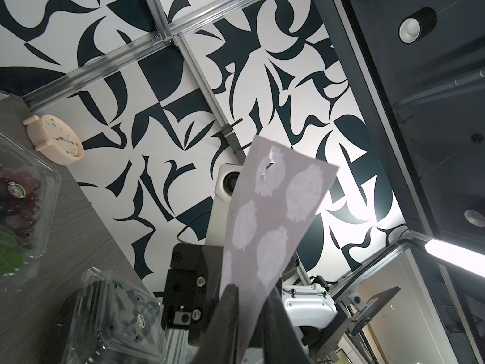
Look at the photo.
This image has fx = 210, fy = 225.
How far away along the pointing direction is the small round label at (15, 188) from the gripper fingertips in millimeters?

Measured along the approach axis, the fingertips are short of the small round label at (15, 188) by 202 mm.

You're trying to reach the small round label at (15, 188). Move left or right?

The small round label at (15, 188) is positioned to the gripper's left.

